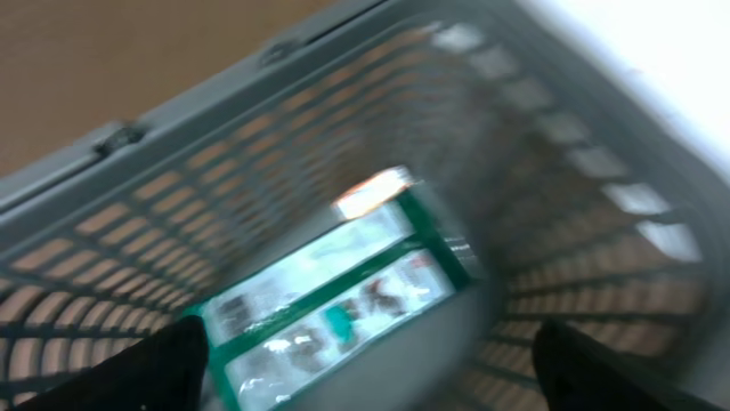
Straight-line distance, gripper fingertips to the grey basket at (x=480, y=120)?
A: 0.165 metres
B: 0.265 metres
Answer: B
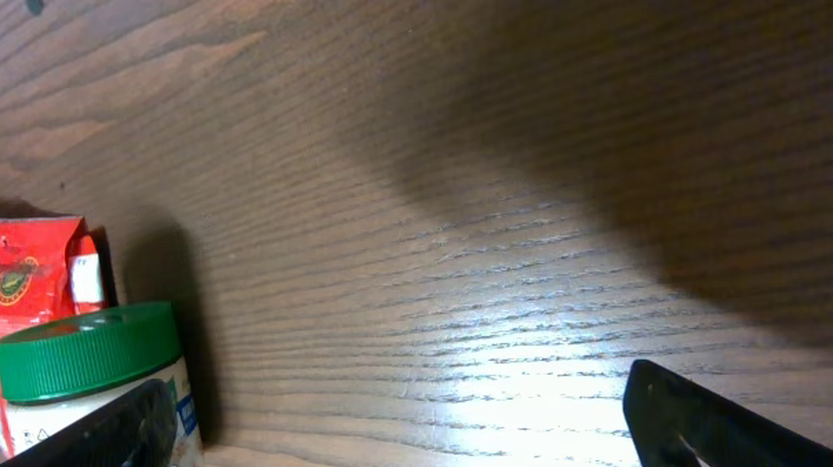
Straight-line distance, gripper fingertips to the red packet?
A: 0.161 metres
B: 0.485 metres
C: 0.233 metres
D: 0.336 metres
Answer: C
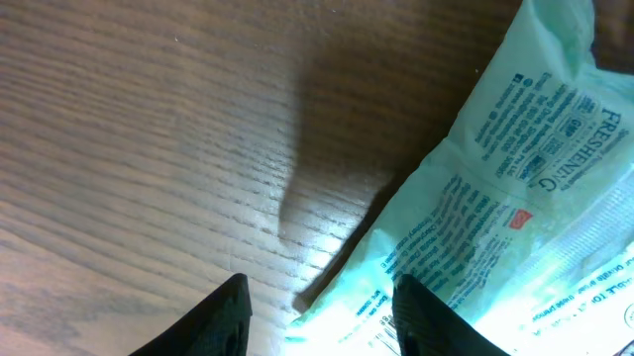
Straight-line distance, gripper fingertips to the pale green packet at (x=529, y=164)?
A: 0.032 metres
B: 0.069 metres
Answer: B
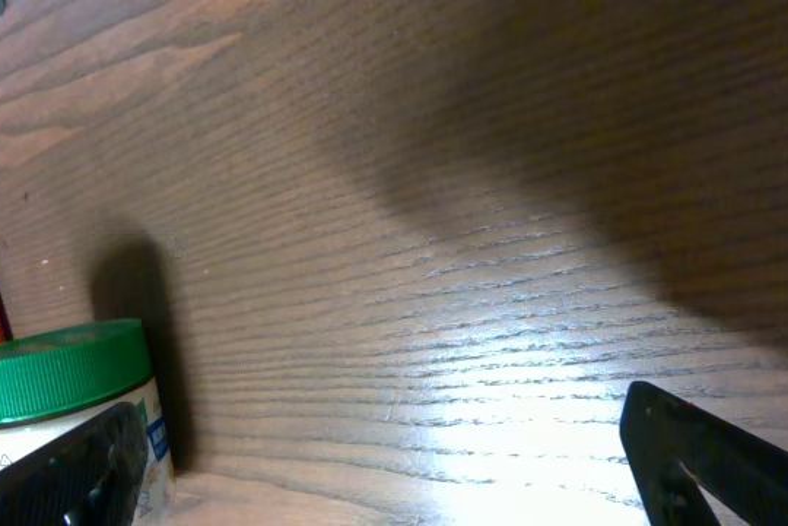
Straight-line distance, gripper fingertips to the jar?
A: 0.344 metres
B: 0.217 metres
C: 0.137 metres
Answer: C
